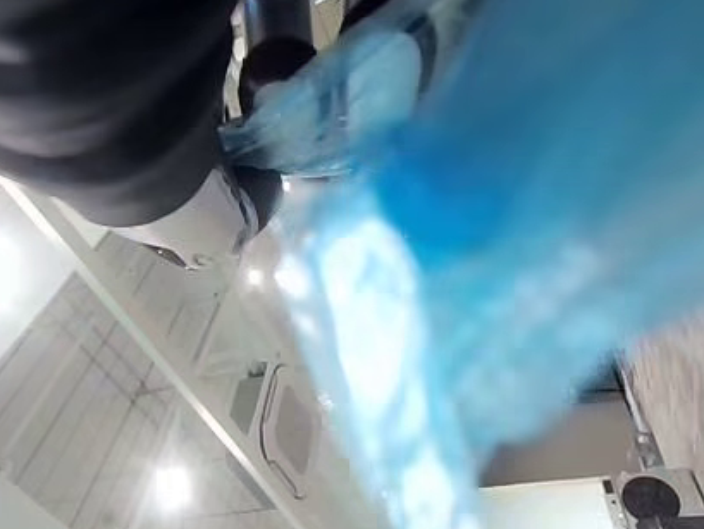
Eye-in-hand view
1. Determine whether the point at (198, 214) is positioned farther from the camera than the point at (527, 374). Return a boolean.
false
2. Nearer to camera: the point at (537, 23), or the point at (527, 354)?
the point at (537, 23)
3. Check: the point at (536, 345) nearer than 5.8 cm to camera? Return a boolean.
false
